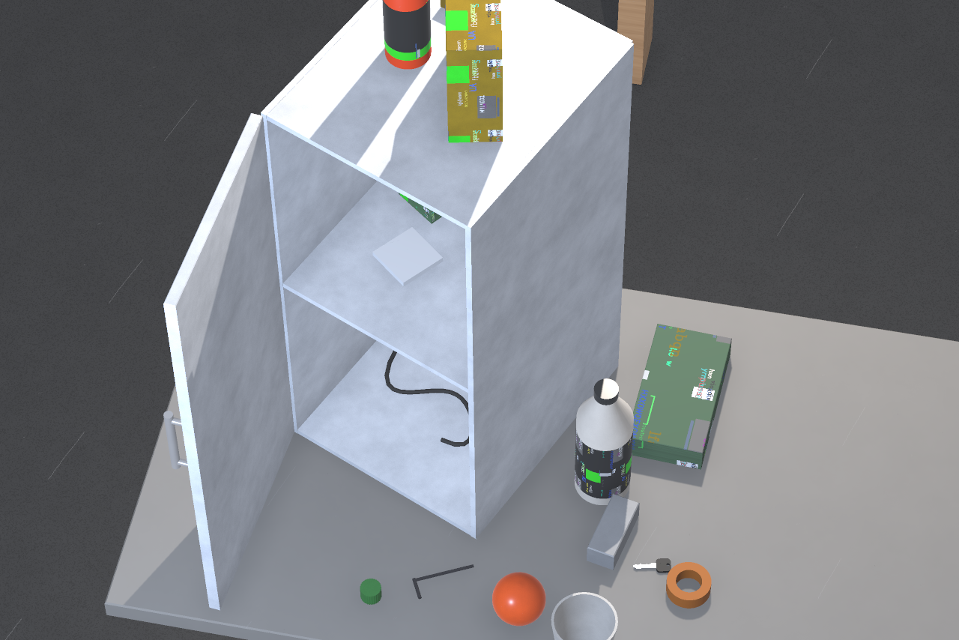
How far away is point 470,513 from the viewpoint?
3788 millimetres

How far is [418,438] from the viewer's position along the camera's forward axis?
3.908 m

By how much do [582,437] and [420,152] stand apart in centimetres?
52.9

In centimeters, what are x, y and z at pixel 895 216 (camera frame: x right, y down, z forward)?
(68.7, -17.1, 511.2)

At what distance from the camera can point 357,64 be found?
11.358 ft

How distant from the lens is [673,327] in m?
3.969

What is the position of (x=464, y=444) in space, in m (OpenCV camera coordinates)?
(-0.019, 0.157, 3.896)

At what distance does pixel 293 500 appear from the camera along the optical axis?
12.675ft

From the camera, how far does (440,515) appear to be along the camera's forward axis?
3.841 meters

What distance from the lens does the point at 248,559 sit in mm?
3813

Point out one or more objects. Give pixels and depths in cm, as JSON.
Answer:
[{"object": "ball", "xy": [518, 599], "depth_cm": 370.6}, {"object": "key", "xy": [657, 565], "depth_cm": 379.8}]

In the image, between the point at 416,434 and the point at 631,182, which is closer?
the point at 416,434

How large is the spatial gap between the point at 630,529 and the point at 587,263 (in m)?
0.355

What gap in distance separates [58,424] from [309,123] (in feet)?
5.213

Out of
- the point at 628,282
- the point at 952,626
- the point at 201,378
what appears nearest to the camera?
the point at 201,378

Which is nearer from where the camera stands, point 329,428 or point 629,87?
point 629,87

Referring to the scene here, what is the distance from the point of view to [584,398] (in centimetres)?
392.4

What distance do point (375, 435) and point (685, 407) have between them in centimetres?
39.2
